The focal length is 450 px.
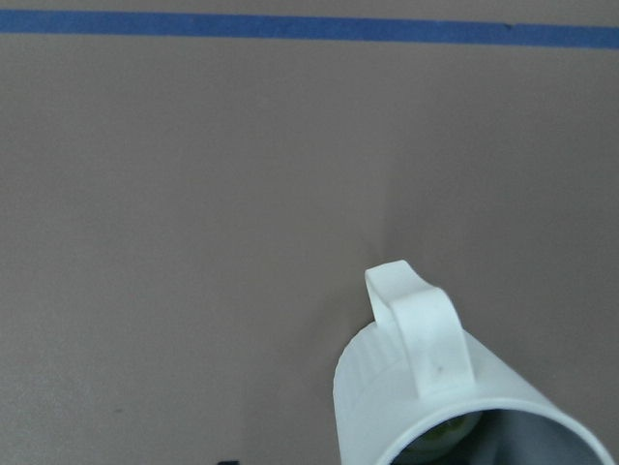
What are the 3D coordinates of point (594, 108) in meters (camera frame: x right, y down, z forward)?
(0.135, -0.060, 0.212)

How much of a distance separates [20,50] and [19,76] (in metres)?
0.011

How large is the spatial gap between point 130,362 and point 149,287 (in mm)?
39

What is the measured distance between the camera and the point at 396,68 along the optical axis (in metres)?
0.207

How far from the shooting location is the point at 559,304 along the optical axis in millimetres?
223

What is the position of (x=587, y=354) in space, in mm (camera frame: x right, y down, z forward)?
(140, 60, 226)

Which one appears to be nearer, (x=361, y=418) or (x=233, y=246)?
(x=361, y=418)

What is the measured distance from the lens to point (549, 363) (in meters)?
0.226

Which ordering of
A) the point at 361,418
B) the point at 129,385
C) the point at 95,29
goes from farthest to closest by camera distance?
the point at 129,385 > the point at 95,29 > the point at 361,418

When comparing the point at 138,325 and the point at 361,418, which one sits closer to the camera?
the point at 361,418

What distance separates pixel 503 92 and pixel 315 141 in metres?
0.091

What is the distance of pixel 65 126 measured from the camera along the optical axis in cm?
20.6

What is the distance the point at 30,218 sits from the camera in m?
0.210

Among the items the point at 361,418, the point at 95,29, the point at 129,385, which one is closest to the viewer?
the point at 361,418

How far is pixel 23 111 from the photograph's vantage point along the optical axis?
0.670 ft

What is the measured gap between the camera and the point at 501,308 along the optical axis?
0.729ft

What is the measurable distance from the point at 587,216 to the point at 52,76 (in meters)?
0.259

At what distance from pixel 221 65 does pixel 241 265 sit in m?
0.093

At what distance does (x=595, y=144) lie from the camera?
21.4 centimetres

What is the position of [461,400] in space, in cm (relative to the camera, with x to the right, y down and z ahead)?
(4.4, 4.8, 13.1)

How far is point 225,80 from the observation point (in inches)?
8.09

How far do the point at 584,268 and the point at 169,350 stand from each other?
0.681 ft

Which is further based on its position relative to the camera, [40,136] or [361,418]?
[40,136]
